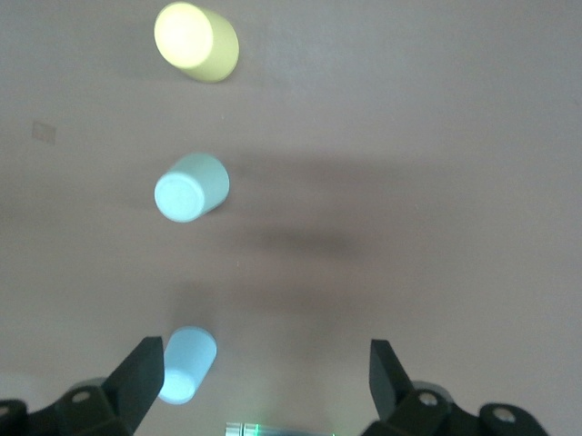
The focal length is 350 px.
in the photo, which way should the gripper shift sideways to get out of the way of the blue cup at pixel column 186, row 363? Right.
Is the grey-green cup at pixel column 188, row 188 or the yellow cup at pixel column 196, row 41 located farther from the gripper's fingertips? The yellow cup.
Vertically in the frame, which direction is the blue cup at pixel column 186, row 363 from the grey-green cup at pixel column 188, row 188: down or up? Down.
